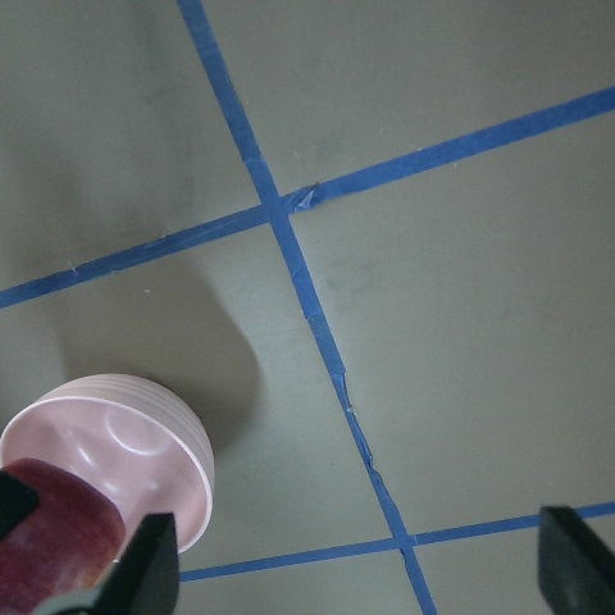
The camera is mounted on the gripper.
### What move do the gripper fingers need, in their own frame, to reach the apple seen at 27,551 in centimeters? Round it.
Left 13 cm, down 5 cm and forward 8 cm.

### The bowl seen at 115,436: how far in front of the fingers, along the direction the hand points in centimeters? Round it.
21 cm.

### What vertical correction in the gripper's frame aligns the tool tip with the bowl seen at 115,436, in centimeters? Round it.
Down 4 cm.

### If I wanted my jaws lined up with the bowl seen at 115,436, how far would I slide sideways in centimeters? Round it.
Left 14 cm.

